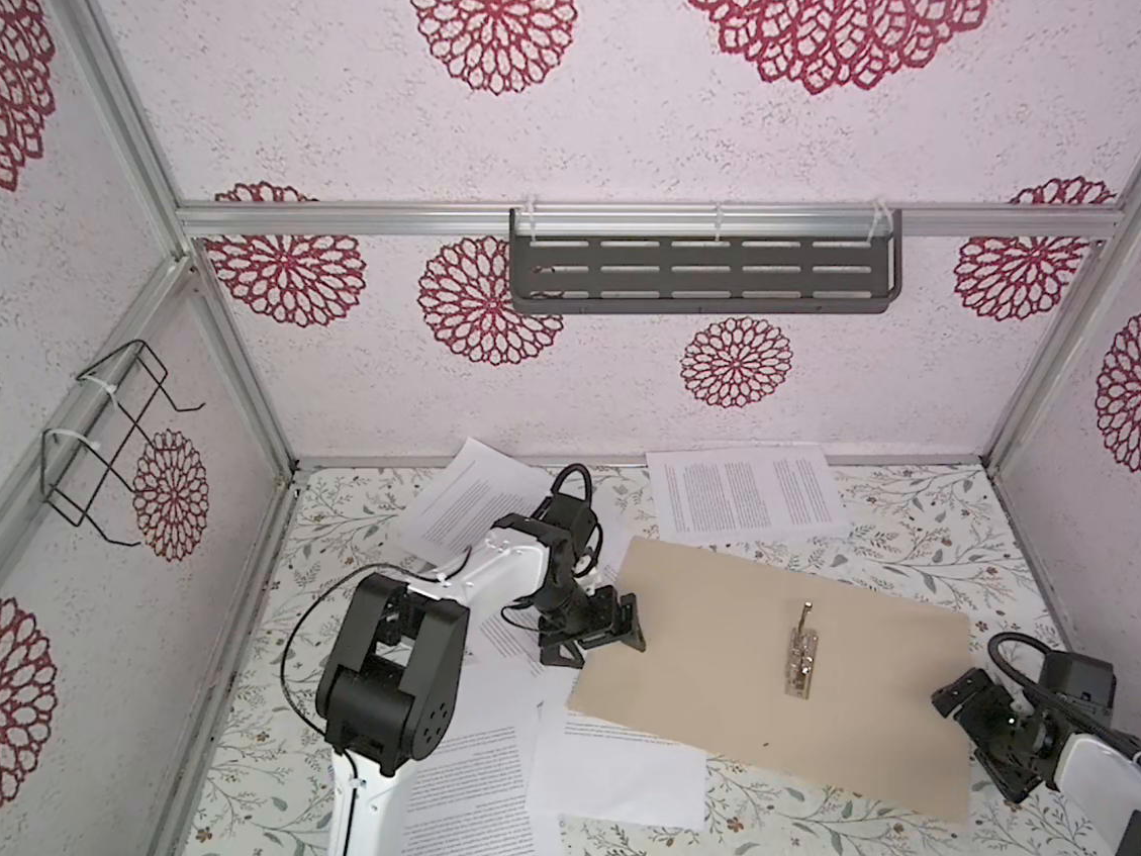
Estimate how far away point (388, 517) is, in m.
1.166
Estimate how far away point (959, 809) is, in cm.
87.9
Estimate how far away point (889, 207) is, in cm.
93.4
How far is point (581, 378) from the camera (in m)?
1.161
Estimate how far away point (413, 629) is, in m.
0.615
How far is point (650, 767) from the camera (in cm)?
91.6
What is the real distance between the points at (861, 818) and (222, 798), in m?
0.747
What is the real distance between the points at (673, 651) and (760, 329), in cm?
48.8
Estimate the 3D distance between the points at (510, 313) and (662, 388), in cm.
26.4
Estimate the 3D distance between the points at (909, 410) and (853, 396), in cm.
10.0
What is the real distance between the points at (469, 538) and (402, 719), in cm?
59.3
